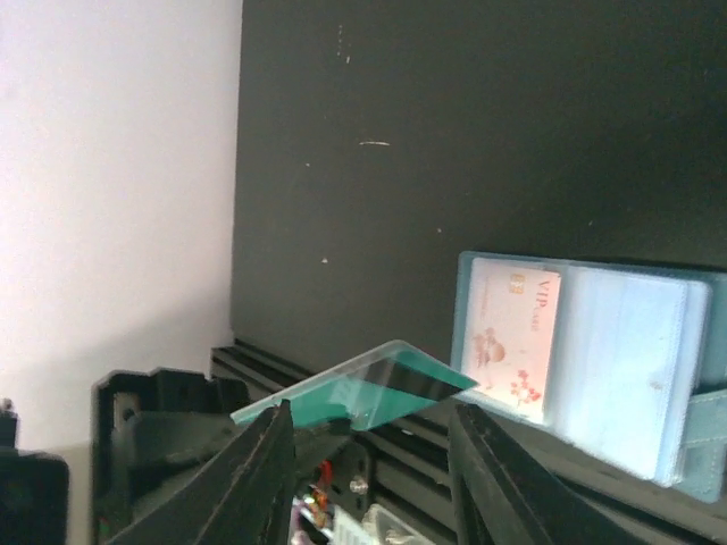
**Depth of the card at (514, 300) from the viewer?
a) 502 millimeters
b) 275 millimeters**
b

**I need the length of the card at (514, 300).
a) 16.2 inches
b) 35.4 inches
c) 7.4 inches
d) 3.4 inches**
d

